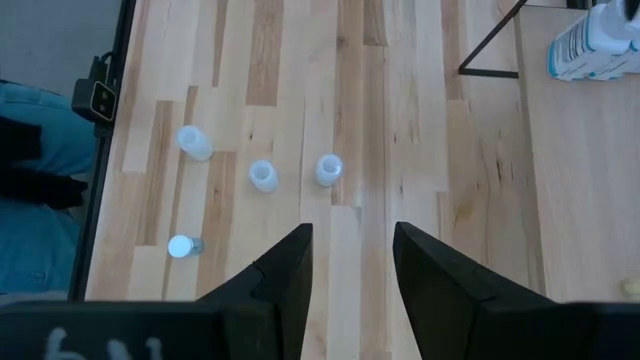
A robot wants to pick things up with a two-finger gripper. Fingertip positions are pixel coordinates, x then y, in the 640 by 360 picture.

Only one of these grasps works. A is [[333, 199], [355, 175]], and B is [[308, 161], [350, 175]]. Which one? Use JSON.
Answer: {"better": "B", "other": "slips"}

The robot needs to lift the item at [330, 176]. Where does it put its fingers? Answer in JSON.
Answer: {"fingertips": [[310, 165], [346, 178]]}

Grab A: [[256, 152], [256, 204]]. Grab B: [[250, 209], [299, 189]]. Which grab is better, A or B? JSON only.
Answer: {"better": "A", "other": "misses"}

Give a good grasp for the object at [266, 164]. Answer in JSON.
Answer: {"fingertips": [[247, 186], [282, 169]]}

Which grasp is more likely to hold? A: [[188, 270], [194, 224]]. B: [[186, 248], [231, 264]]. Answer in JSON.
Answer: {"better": "A", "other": "finger_hits_object"}

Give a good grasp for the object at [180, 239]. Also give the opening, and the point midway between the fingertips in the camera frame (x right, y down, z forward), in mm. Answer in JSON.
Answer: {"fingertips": [[187, 264], [191, 229]], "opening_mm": 45, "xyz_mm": [-170, 78, 411]}

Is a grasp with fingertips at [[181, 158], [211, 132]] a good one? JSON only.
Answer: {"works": true}

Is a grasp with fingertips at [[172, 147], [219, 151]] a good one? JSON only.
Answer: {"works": true}

